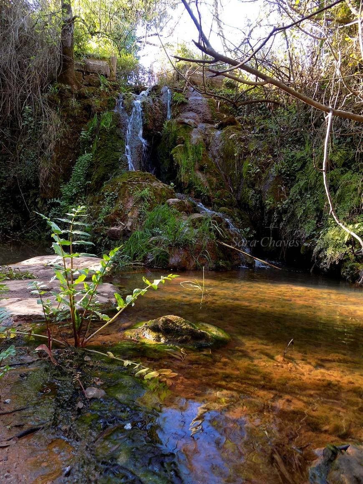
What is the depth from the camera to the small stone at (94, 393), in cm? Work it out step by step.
Edges: (84, 392), (105, 392)
Physical size across the line of sight ≈ 8.6 cm
Size in the image = 105 - 84 = 21 px
Focal length ≈ 290 px
Distance = focal length · physical size / size in the image = 290 · 8.6 / 21 = 118.8 cm
